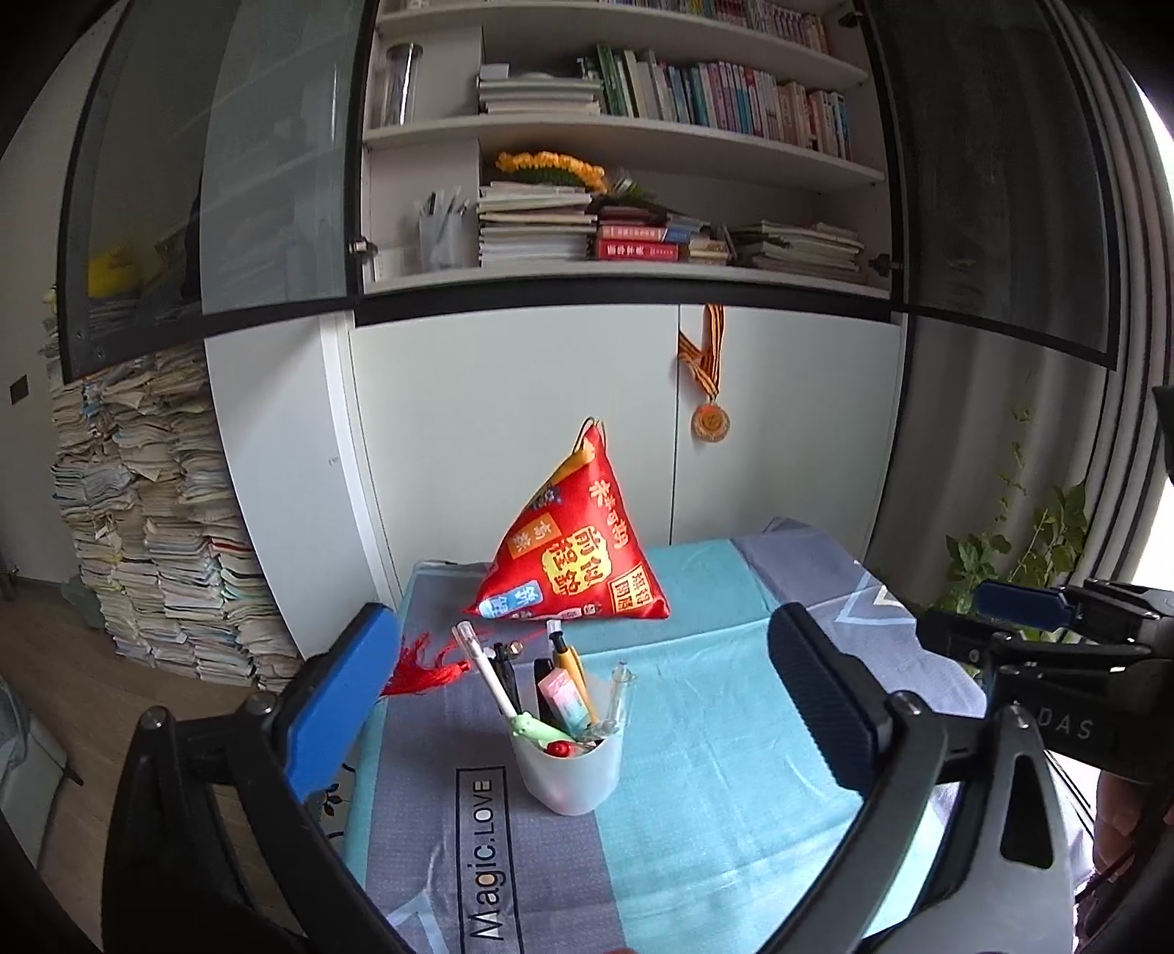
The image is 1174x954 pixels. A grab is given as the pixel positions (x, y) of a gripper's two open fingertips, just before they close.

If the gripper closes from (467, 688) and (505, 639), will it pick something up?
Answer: No

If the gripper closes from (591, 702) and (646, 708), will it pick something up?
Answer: Yes

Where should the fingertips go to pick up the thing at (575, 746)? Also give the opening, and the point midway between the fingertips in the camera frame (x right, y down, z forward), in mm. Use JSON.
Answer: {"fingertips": [[506, 746], [641, 697]], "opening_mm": 86, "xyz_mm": [-8, 141, 234]}

